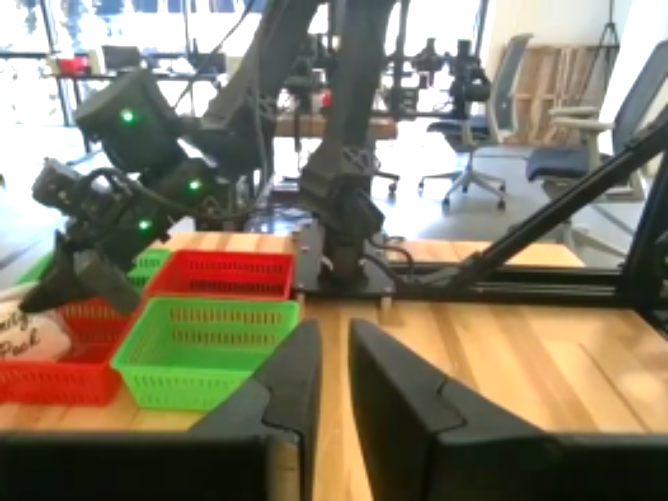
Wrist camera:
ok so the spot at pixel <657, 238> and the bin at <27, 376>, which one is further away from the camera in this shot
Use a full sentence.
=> Of the spot at pixel <657, 238> and the bin at <27, 376>, the more remote from the camera is the spot at pixel <657, 238>.
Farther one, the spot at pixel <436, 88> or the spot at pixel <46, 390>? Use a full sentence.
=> Of the spot at pixel <436, 88> and the spot at pixel <46, 390>, the one farther from the camera is the spot at pixel <436, 88>.
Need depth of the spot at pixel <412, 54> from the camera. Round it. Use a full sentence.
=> The estimated depth of the spot at pixel <412, 54> from the camera is 234 cm.
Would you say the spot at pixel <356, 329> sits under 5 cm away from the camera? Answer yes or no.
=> No
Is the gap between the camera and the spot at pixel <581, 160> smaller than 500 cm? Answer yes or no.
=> Yes
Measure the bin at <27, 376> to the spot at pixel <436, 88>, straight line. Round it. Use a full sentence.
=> distance from the bin at <27, 376> to the spot at pixel <436, 88> is roughly 209 cm
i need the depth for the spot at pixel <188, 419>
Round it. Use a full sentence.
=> Looking through the camera, the spot at pixel <188, 419> is about 38 cm away.
